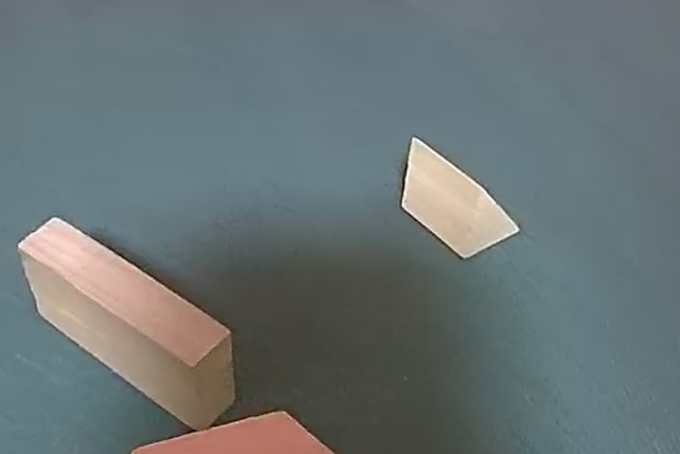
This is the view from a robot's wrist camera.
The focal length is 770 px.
To get to the wooden wedge in this view, which way must the longer wooden block located at column 125, row 319 slide, left or right?
Answer:
Right.
To reach the wooden wedge in this image, which way should the longer wooden block located at column 125, row 319 go vertically?
Answer:
Up.
